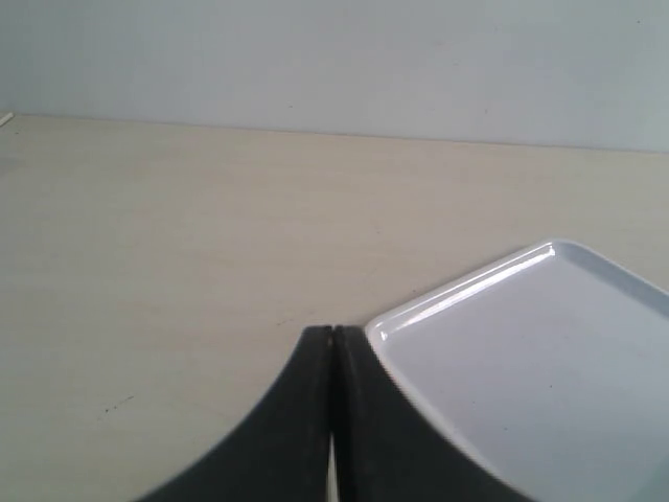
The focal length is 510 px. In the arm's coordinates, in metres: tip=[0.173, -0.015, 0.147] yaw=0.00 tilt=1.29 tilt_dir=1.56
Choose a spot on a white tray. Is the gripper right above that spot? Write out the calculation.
White tray: pixel (533, 360)
Going straight down, the gripper lands: below the image
Error right in the image ≈ 0.155 m
Error up in the image ≈ 0.165 m
Image right, in the arm's axes = (cos(yaw), sin(yaw)) = (cos(0.00), sin(0.00)) = (1.000, 0.000)
Image up, in the arm's axes = (-sin(yaw), cos(yaw)) = (0.000, 1.000)
Move = error right * image right + error up * image up = 0.155 * (1.000, 0.000) + 0.165 * (0.000, 1.000) = (0.155, 0.165) m
Target = tip + move = (0.173, -0.015) + (0.155, 0.165) = (0.328, 0.150) m
Length of the move = sqrt(0.155^2 + 0.165^2) = 0.226 m
Lined up (within 0.02 m)? 0.226 >= 0.02, so no
